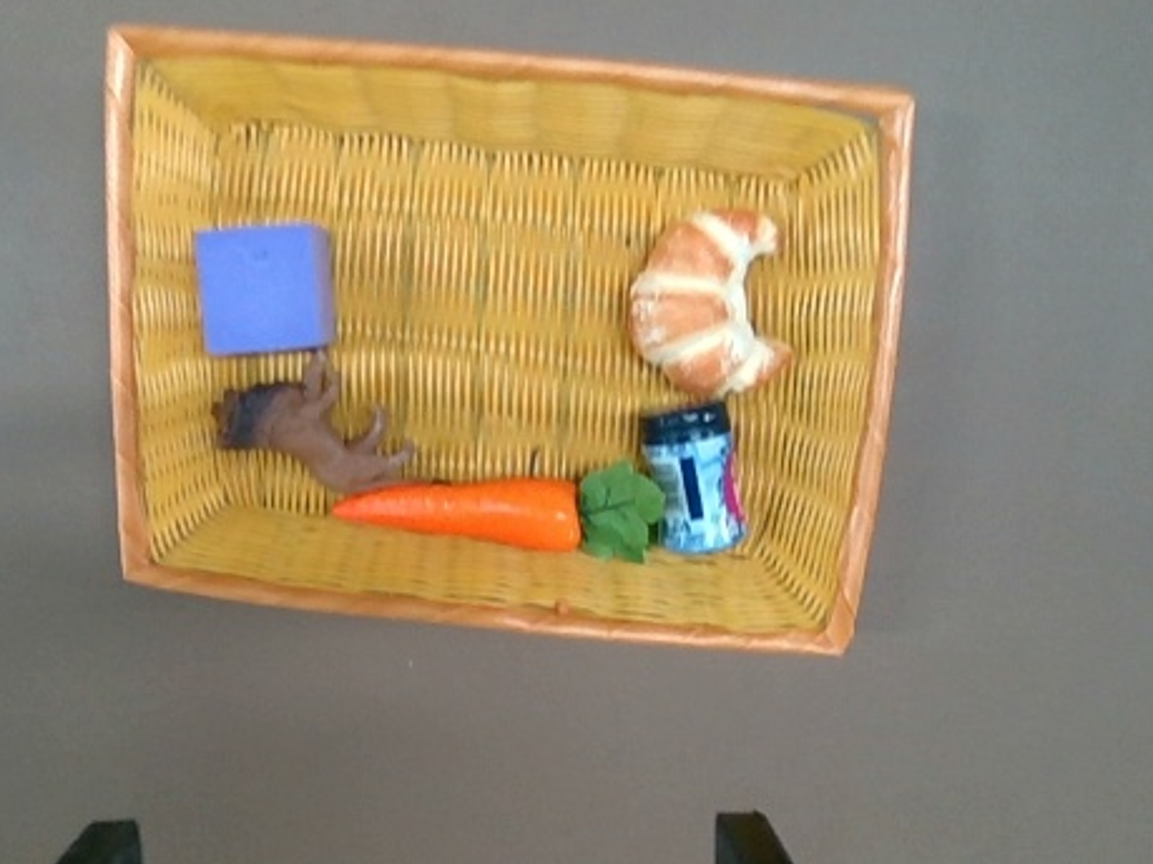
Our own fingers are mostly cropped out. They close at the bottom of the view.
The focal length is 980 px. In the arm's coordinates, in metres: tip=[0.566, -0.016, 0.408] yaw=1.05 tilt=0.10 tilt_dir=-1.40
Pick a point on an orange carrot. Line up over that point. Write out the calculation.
Orange carrot: at (528, 511)
Where the gripper would land: (524, 456)
Error right in the image ≈ 0.003 m
Error up in the image ≈ -0.026 m
Image right, in the arm's axes = (cos(yaw), sin(yaw)) = (cos(1.05), sin(1.05)) = (0.498, 0.867)
Image up, in the arm's axes = (-sin(yaw), cos(yaw)) = (-0.867, 0.498)
Move = error right * image right + error up * image up = 0.003 * (0.498, 0.867) + (-0.026) * (-0.867, 0.498) = (0.024, -0.010) m
New position = tip + move = (0.566, -0.016) + (0.024, -0.010) = (0.590, -0.026) m
Distance to move = sqrt(0.024^2 + (-0.010)^2) = 0.026 m
Already lined up (within 0.02 m)? 0.026 >= 0.02, so no
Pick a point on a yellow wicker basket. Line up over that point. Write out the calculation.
Yellow wicker basket: at (496, 194)
Where the gripper would land: (524, 456)
Error right in the image ≈ -0.015 m
Error up in the image ≈ 0.146 m
Image right, in the arm's axes = (cos(yaw), sin(yaw)) = (cos(1.05), sin(1.05)) = (0.498, 0.867)
Image up, in the arm's axes = (-sin(yaw), cos(yaw)) = (-0.867, 0.498)
Move = error right * image right + error up * image up = -0.015 * (0.498, 0.867) + 0.146 * (-0.867, 0.498) = (-0.134, 0.060) m
New position = tip + move = (0.566, -0.016) + (-0.134, 0.060) = (0.432, 0.044) m
Distance to move = sqrt((-0.134)^2 + 0.060^2) = 0.147 m
Already lined up (within 0.02 m)? 0.147 >= 0.02, so no
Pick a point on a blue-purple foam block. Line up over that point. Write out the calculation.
Blue-purple foam block: at (259, 272)
Where the gripper would land: (524, 456)
Error right in the image ≈ -0.130 m
Error up in the image ≈ 0.104 m
Image right, in the arm's axes = (cos(yaw), sin(yaw)) = (cos(1.05), sin(1.05)) = (0.498, 0.867)
Image up, in the arm's axes = (-sin(yaw), cos(yaw)) = (-0.867, 0.498)
Move = error right * image right + error up * image up = -0.130 * (0.498, 0.867) + 0.104 * (-0.867, 0.498) = (-0.155, -0.061) m
New position = tip + move = (0.566, -0.016) + (-0.155, -0.061) = (0.411, -0.077) m
Distance to move = sqrt((-0.155)^2 + (-0.061)^2) = 0.167 m
Already lined up (within 0.02 m)? 0.167 >= 0.02, so no
